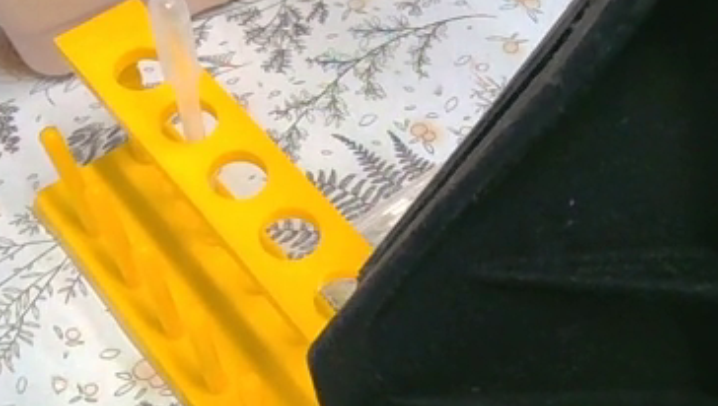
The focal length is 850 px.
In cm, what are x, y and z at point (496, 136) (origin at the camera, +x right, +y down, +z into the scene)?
(1.7, -0.8, 10.5)

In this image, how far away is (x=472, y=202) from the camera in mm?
109

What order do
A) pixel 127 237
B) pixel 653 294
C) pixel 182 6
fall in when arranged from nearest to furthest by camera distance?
pixel 653 294
pixel 182 6
pixel 127 237

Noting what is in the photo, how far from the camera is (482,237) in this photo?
0.364ft

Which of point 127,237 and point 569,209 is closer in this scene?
point 569,209

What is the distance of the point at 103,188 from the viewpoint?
0.403 meters

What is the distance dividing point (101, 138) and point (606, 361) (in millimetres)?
367

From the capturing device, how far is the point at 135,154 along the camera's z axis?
41.3 centimetres

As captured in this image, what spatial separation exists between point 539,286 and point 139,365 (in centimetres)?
29.3

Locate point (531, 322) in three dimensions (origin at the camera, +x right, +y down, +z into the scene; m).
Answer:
(0.023, 0.016, 0.113)

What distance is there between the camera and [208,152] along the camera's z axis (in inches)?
12.60

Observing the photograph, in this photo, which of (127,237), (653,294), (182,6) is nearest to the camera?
(653,294)

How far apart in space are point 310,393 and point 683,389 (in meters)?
0.252

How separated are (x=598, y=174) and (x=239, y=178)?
32.3cm

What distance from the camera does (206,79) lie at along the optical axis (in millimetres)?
340

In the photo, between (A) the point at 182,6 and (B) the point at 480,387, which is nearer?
(B) the point at 480,387

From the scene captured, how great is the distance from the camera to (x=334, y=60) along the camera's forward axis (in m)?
0.470

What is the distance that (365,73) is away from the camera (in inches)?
18.30

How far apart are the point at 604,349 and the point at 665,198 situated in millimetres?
23

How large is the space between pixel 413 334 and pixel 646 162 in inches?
1.55

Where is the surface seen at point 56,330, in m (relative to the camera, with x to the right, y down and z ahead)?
(-0.134, 0.057, 0.378)

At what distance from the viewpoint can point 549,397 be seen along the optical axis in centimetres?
11.5
